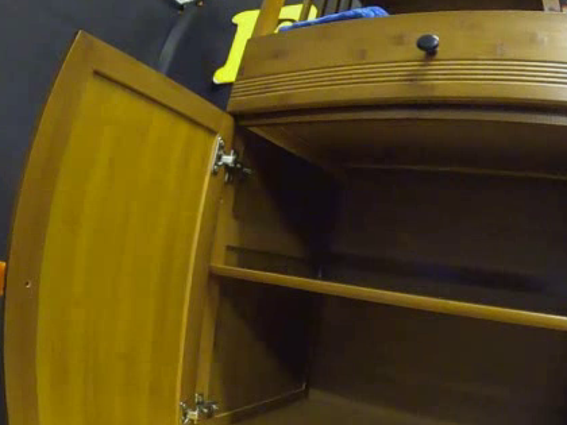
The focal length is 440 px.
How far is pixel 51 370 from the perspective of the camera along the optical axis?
366 mm

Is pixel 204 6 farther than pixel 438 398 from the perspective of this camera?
Yes

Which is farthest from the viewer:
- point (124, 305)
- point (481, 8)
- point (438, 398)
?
point (481, 8)

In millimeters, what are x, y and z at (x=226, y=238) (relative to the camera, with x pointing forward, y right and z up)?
(597, -79, -39)

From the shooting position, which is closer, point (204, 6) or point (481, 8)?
point (481, 8)

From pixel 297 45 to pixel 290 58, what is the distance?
26 millimetres

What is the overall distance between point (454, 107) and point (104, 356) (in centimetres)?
49.7

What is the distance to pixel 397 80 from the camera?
47.9cm

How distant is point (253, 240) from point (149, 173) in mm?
217

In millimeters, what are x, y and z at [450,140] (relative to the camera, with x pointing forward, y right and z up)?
(546, 218, 114)

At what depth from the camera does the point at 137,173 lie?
1.544 feet

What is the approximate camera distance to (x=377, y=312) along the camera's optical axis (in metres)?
0.782

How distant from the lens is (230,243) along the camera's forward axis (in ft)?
1.976

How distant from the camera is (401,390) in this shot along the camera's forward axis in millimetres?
727

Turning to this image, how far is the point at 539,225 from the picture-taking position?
0.649 meters

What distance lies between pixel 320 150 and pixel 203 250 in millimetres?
280

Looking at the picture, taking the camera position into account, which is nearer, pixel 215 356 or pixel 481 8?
pixel 215 356

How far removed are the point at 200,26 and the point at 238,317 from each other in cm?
121.2

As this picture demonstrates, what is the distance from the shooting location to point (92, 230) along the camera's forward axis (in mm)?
423

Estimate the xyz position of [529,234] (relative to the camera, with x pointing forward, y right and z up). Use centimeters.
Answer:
(65.6, 41.7, -3.0)

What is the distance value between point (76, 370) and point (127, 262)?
14.5 cm

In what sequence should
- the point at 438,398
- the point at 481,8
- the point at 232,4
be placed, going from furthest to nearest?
the point at 232,4
the point at 481,8
the point at 438,398

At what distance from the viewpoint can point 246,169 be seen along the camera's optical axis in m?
0.623
